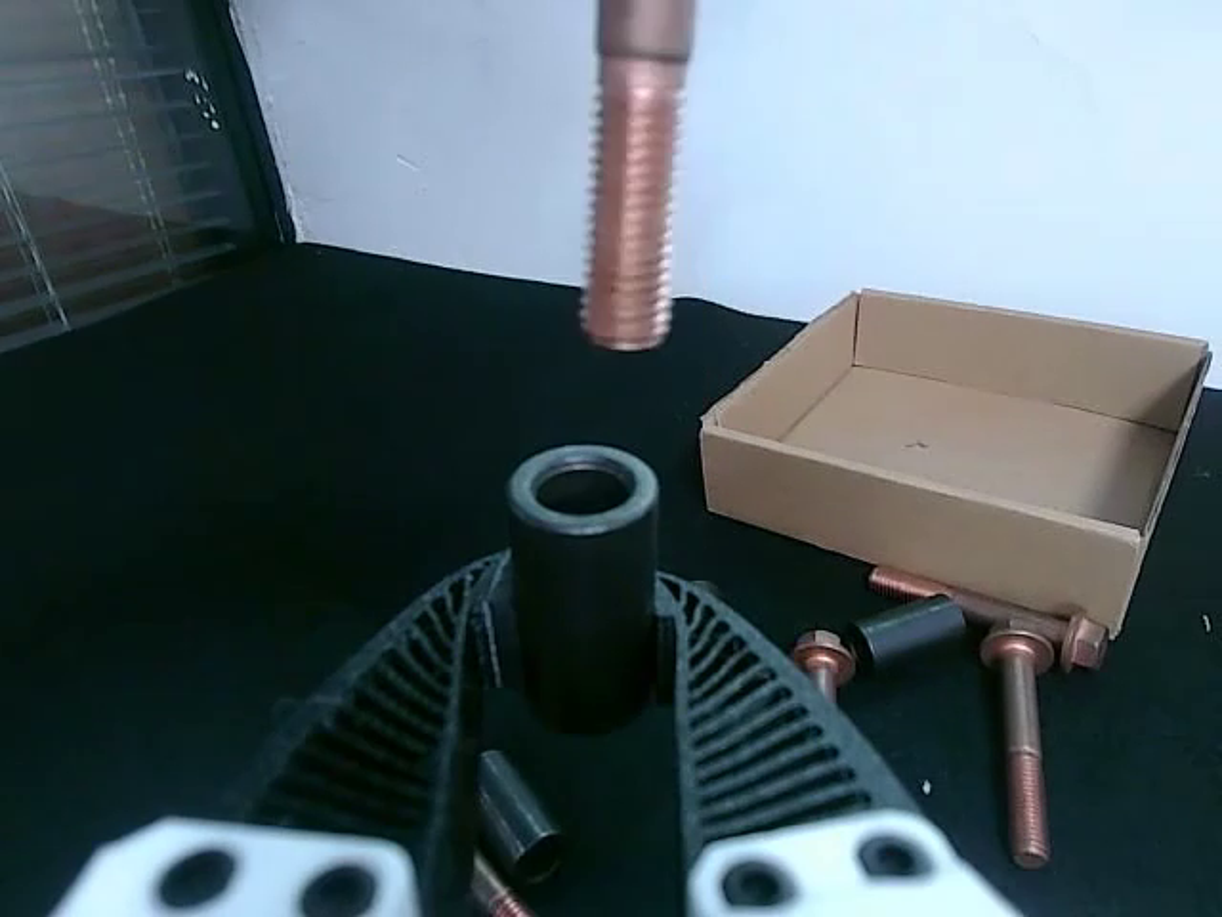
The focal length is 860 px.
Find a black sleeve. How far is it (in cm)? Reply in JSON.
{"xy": [583, 574], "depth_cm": 10.4}
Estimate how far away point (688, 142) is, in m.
0.495
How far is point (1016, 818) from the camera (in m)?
0.220
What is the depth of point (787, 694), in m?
0.100
